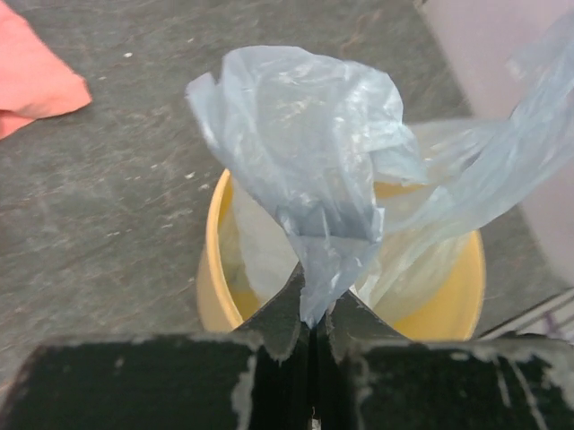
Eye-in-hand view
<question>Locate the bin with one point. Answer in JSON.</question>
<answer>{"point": [213, 270]}</answer>
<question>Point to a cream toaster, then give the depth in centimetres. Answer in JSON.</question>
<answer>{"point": null, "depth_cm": null}</answer>
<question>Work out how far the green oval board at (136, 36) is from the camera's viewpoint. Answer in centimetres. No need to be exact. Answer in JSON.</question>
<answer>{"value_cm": null}</answer>
